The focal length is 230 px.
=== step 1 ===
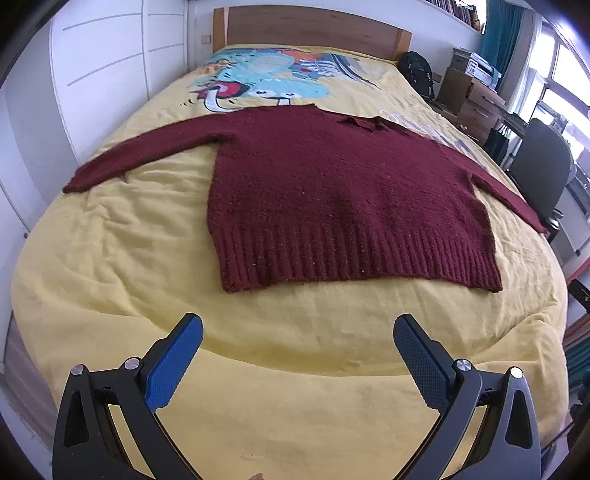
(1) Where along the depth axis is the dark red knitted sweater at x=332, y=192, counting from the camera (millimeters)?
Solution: 282 mm
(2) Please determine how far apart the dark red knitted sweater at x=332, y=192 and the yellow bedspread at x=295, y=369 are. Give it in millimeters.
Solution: 211 mm
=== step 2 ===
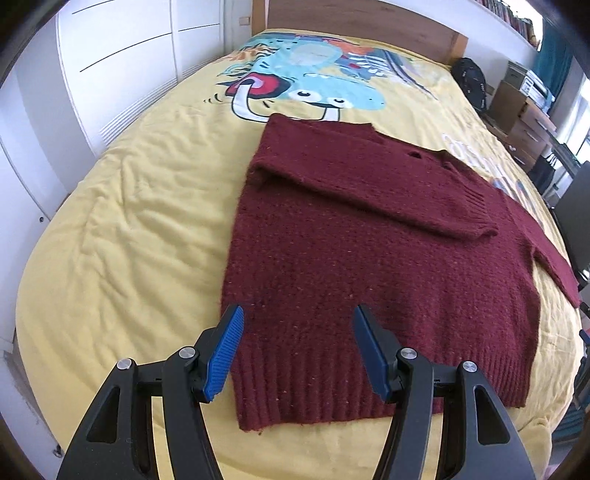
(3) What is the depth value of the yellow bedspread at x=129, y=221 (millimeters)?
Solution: 265 mm
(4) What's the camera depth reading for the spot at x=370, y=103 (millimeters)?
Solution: 529 mm
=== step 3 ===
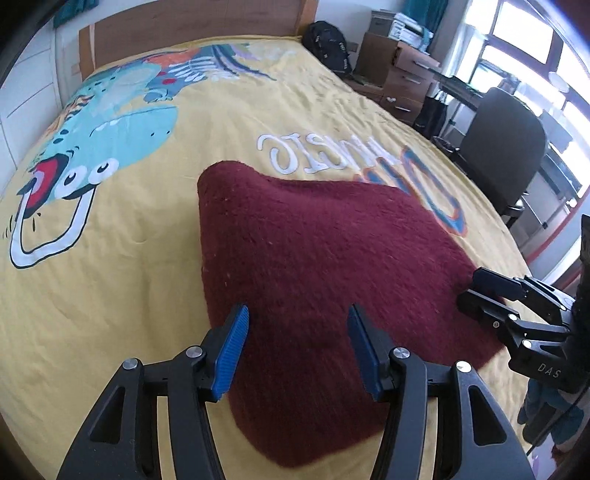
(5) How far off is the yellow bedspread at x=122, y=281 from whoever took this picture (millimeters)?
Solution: 179 mm
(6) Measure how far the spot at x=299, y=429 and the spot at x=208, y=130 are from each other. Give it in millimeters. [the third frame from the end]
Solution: 449 mm
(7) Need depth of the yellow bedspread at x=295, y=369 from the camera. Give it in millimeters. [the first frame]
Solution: 186 mm
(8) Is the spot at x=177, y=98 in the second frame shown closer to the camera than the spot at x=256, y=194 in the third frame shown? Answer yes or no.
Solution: no
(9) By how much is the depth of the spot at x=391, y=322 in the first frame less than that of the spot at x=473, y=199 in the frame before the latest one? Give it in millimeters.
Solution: 97 mm
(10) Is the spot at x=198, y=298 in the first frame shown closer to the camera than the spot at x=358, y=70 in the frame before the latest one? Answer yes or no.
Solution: yes
